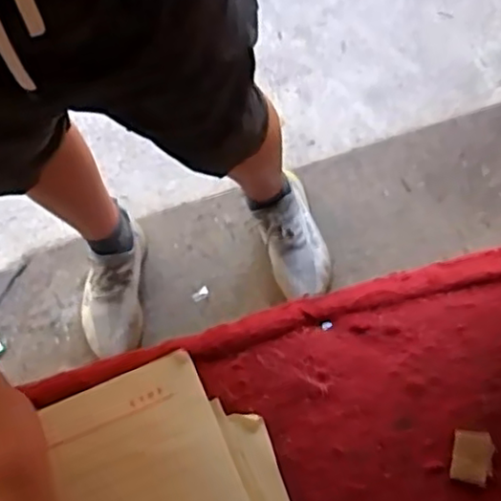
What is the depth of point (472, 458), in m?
0.337
